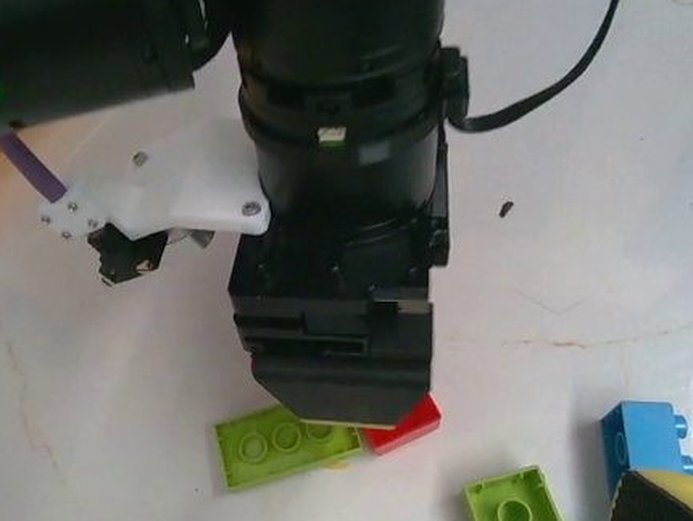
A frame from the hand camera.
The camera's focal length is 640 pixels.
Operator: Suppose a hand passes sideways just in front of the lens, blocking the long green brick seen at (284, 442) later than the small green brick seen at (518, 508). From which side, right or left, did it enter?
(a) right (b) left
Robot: a
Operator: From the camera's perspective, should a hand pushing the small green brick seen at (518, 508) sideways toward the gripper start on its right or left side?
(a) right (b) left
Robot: a
